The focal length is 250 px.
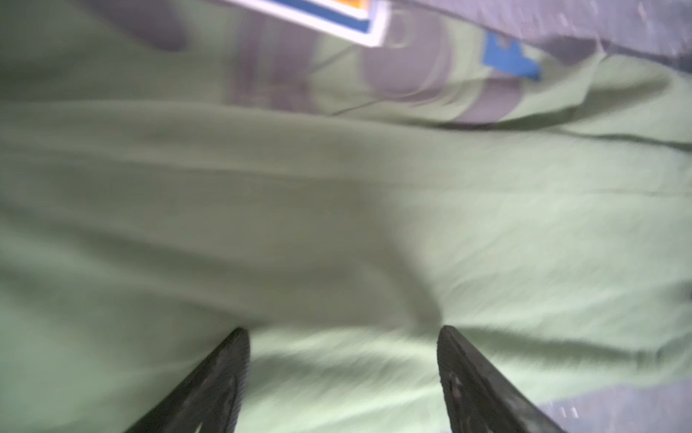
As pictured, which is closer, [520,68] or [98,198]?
[98,198]

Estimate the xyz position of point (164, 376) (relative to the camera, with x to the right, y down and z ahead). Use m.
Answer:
(-0.066, 0.054, 0.091)

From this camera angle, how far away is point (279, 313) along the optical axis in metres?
0.099

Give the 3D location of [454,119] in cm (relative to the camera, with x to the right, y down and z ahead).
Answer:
(4.4, -3.7, 10.0)

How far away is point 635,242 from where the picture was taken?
0.122 meters

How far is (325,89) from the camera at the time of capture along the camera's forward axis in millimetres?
89

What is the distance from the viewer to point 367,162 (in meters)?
0.099

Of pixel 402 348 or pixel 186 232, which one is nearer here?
pixel 186 232

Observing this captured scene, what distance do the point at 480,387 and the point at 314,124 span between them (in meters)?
0.092

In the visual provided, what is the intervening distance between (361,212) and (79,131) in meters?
0.095

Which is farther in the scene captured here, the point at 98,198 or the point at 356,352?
the point at 356,352

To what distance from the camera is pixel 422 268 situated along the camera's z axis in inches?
4.32

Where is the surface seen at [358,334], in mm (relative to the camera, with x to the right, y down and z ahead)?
(5, 46, 106)

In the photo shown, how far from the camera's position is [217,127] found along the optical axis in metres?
0.082

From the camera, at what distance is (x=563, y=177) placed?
107 millimetres

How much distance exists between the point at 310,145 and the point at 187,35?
4.8cm

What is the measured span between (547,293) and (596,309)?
41 millimetres

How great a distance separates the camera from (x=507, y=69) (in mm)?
100

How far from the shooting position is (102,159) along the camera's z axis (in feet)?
0.259

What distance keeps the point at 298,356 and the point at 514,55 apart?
5.69 inches

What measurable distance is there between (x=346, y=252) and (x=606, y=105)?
13.0cm
